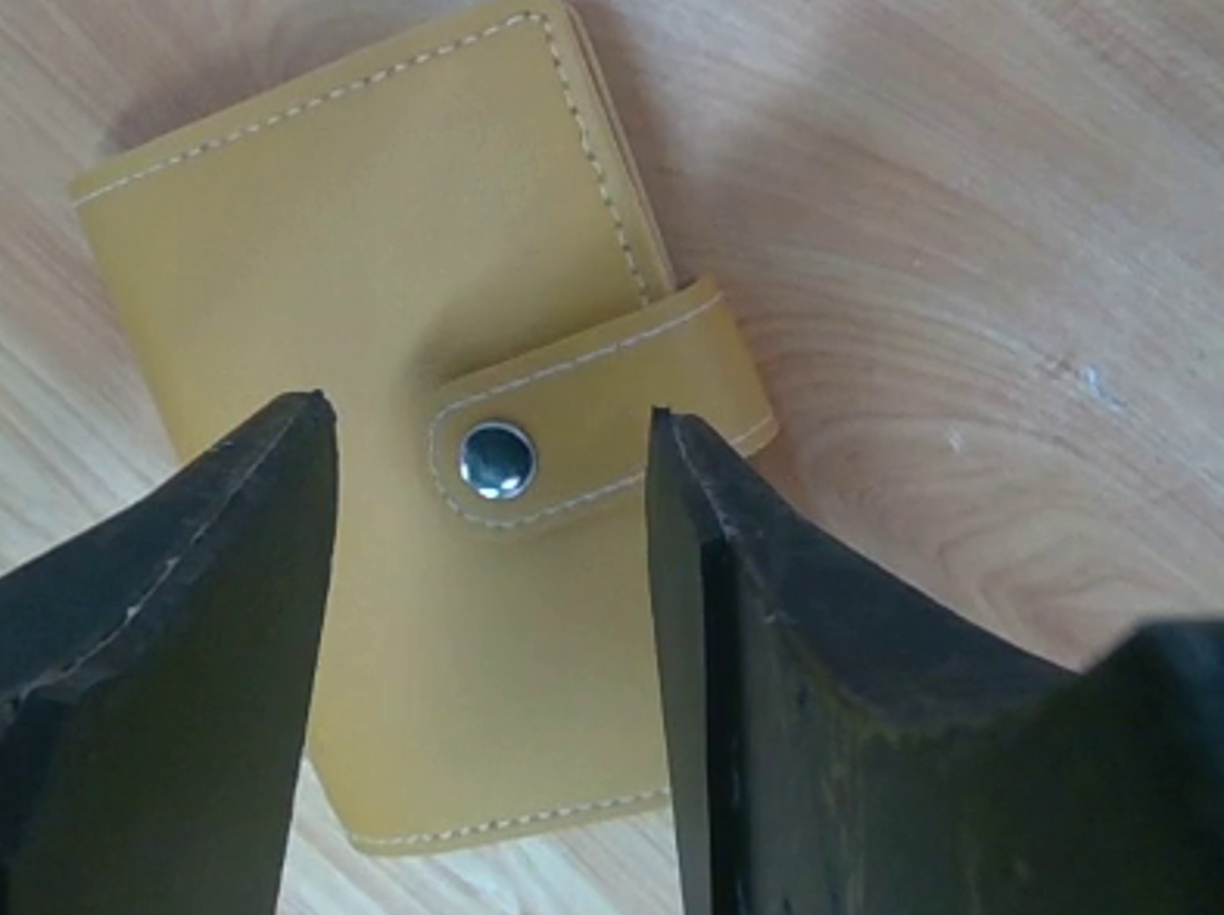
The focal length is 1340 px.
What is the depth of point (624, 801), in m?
0.18
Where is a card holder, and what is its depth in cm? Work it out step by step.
Location: (381, 244)
Edge pixels: (321, 72), (637, 807)
Size in pixels = sqrt((637 - 321)^2 + (807 - 72)^2) = 800 px
True size ≈ 10.4 cm
Distance from the camera = focal length * true size / size in pixels = 1340 * 10.4 / 800 = 17.4 cm
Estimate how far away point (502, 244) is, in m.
0.17
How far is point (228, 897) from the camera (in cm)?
10.1
